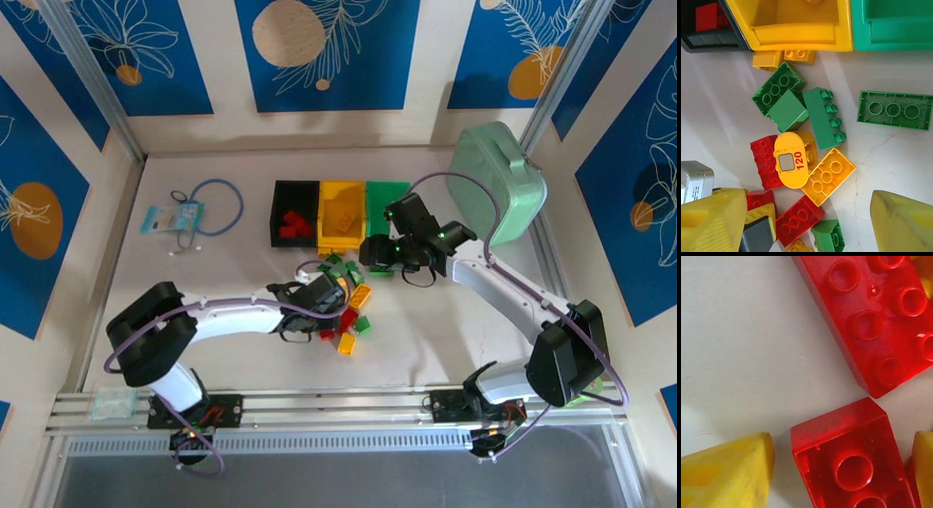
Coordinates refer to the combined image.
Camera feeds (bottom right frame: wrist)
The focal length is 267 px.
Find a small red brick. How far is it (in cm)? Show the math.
Position in the image: (848, 452)
Edge pixels: (804, 481), (898, 450)
Size in the image = sqrt((898 - 804)^2 + (481 - 450)^2) = 99 px
True size ≈ 3.1 cm
Depth = focal length * true size / size in the image = 267 * 3.1 / 99 = 8.4 cm
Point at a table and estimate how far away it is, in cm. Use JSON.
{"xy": [689, 319], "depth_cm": 9.0}
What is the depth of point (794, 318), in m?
0.097
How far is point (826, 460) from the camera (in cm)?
8.5
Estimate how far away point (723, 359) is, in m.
0.094
